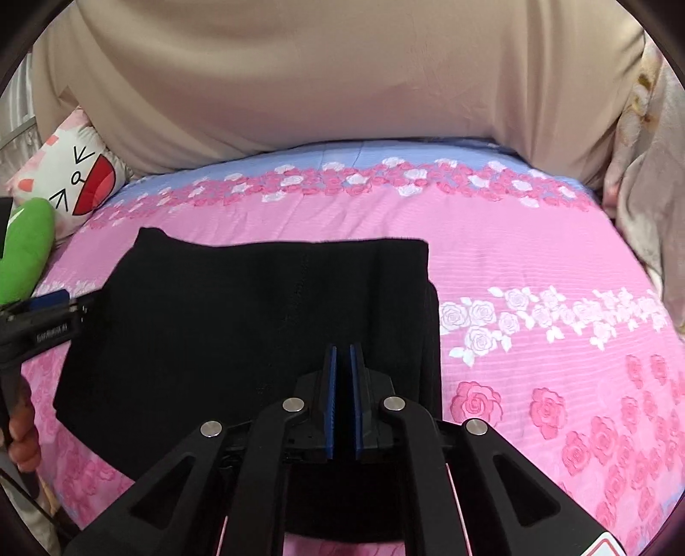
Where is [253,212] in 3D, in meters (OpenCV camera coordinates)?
(-0.118, -0.098, 0.324)

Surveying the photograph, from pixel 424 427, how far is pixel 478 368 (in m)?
0.116

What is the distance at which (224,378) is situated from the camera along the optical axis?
0.408 ft

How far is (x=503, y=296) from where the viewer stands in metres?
0.194

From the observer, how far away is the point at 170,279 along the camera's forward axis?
0.165 meters

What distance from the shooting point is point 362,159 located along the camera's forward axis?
0.417m

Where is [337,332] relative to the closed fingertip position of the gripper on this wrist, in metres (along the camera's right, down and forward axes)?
(-0.004, -0.014, 0.000)

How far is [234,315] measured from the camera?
0.143 metres

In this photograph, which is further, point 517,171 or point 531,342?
point 517,171

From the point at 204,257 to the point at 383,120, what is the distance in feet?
1.232

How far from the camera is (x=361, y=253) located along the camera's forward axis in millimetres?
152

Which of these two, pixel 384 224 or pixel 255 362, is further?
pixel 384 224

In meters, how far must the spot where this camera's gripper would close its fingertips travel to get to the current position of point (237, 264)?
0.094

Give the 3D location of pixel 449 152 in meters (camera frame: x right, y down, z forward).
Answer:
(0.193, -0.246, 0.409)

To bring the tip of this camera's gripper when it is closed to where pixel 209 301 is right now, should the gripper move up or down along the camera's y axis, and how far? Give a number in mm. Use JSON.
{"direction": "up", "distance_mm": 28}

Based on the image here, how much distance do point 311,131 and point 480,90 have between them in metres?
0.307

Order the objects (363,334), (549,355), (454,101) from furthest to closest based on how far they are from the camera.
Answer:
(454,101) > (549,355) > (363,334)

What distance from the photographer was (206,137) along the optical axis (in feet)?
1.436

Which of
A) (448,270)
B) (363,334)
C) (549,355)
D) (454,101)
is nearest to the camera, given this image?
(363,334)

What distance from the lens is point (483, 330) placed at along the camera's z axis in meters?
0.175

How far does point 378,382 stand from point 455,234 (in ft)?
0.715

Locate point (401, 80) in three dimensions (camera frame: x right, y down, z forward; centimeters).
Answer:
(8.7, -31.3, 30.1)

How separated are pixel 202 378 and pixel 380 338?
0.325 ft

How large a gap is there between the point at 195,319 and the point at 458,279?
0.203 metres

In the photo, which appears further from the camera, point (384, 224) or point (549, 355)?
point (384, 224)

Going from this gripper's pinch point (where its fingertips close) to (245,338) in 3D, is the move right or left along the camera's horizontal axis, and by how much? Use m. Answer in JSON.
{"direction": "left", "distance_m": 0.055}

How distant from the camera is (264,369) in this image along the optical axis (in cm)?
12.5
